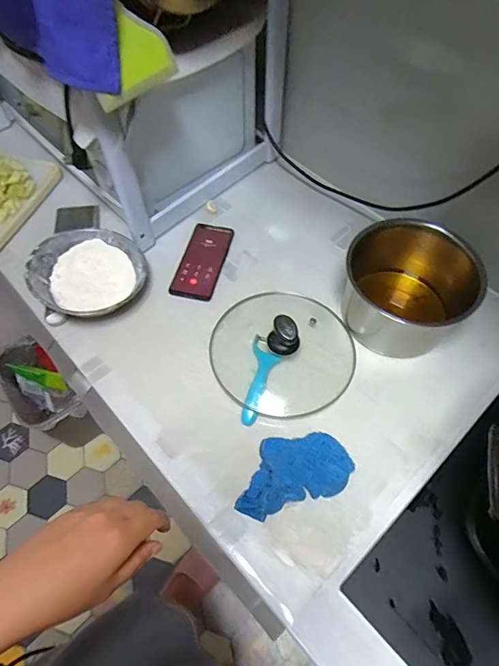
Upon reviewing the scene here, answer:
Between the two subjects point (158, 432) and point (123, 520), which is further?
point (158, 432)

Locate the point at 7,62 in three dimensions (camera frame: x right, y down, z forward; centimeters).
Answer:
(-39.6, -44.3, 70.6)

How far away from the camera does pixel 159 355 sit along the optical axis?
2.257 ft

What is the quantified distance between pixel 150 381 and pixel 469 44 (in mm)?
804

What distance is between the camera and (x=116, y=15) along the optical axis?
47.4 centimetres

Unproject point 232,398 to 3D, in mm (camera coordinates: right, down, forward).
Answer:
(-25, 97, 638)

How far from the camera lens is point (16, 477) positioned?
131.8 cm

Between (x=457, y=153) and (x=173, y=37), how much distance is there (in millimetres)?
595

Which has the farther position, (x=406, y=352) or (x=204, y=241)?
(x=204, y=241)

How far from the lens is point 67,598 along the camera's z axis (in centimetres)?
30.2

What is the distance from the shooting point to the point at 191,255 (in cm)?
77.6

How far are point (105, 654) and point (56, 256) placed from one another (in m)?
0.583

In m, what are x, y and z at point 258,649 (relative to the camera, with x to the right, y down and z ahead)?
(0.022, 0.821, 1.117)

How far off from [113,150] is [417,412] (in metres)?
0.587

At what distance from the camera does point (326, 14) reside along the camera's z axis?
71.5 centimetres

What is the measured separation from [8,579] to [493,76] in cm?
100.8

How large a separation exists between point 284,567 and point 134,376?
0.344 metres

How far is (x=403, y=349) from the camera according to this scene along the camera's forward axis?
68.8 centimetres

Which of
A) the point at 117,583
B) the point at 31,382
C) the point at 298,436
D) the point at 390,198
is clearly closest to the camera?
the point at 117,583

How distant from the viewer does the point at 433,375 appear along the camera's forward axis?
664mm

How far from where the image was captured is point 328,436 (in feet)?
1.952

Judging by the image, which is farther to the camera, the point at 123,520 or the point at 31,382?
the point at 31,382

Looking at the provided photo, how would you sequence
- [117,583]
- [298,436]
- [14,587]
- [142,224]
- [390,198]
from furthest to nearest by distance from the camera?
[390,198] → [142,224] → [298,436] → [117,583] → [14,587]
